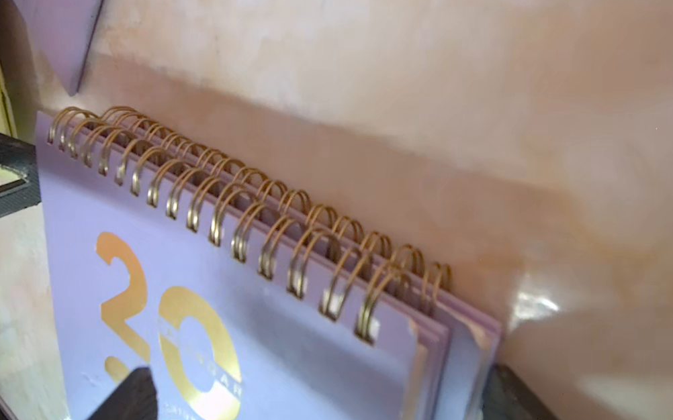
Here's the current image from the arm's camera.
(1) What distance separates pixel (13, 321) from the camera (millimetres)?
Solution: Looks like 328 mm.
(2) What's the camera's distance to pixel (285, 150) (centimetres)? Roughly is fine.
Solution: It's roughly 12 cm from the lens.
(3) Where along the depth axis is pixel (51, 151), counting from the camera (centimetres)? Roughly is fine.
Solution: Roughly 14 cm.
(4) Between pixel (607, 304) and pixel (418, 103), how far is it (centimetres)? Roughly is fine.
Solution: I get 5 cm.
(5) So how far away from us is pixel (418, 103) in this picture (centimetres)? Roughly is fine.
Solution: Somewhere near 10 cm.
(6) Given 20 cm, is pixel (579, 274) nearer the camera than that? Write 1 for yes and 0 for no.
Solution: 1
